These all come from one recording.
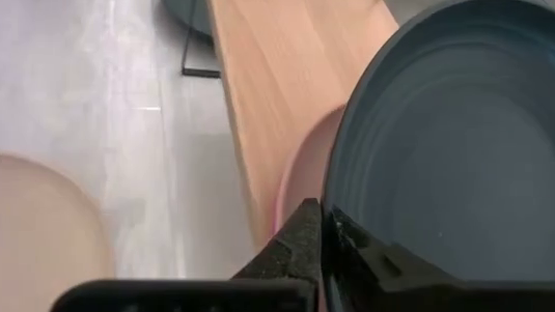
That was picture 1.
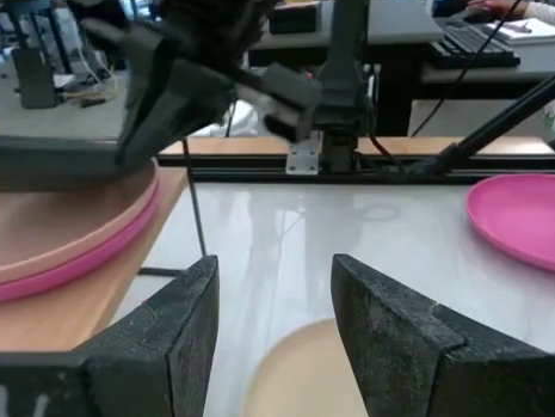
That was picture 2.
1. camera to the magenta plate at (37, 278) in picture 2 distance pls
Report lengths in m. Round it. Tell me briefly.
Estimated at 0.22 meters.
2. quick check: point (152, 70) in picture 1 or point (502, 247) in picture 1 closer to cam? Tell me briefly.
Point (502, 247) in picture 1 sits closer.
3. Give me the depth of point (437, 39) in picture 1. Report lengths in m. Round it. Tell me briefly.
Roughly 0.13 meters.
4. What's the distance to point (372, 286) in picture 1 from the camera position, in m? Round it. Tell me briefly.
0.06 meters from the camera.
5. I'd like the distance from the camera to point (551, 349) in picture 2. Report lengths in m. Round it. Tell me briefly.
Its depth is about 0.37 meters.
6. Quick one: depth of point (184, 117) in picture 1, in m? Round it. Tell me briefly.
Roughly 0.37 meters.
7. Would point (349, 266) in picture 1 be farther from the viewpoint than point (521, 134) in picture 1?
no
